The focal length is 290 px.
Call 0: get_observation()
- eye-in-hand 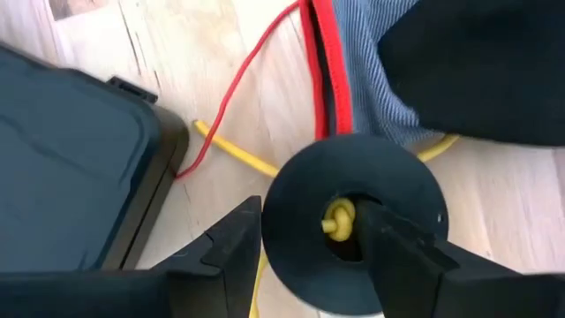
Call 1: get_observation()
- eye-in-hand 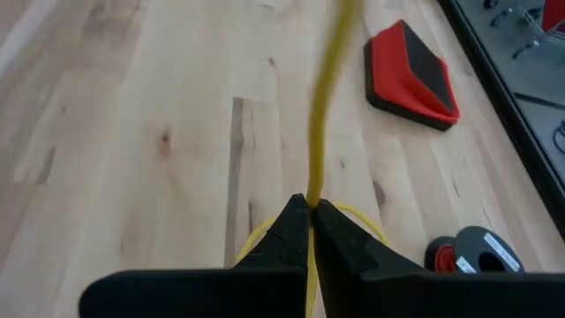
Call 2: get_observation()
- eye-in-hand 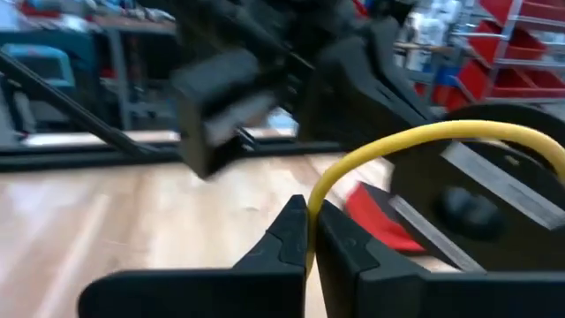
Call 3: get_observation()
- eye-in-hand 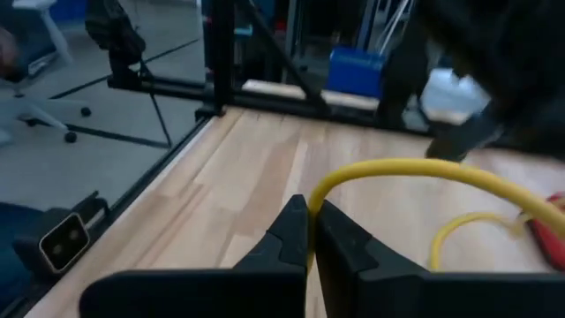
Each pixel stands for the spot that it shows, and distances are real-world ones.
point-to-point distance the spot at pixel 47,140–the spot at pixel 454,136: 236.6 cm
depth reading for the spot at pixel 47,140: 186.0 cm
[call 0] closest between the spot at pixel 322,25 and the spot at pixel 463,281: the spot at pixel 463,281
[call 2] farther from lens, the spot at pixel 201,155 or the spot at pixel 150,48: the spot at pixel 150,48
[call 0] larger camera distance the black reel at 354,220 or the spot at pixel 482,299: the black reel at 354,220
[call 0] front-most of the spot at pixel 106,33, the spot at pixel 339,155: the spot at pixel 339,155
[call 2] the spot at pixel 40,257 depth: 30.3 cm
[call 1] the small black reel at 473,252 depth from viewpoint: 21.7 cm
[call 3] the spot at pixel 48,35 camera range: 178.1 cm
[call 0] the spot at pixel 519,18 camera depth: 11.3 cm
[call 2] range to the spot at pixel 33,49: 177.8 cm
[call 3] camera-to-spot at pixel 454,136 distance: 18.4 cm
